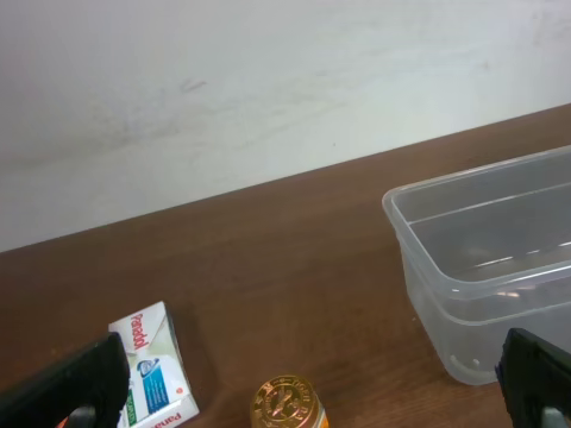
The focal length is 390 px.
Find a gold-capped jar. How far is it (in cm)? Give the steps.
Location: (286, 406)
Endpoints: (252, 401), (319, 401)
Apparent span = 319 − 252 = 67 px
Actual span ≈ 3.9 cm
Depth = focal length × actual span ÷ apparent span = 390 × 3.9 ÷ 67 = 22.7 cm
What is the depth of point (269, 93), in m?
0.572
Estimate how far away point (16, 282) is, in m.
0.510
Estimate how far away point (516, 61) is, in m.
0.616
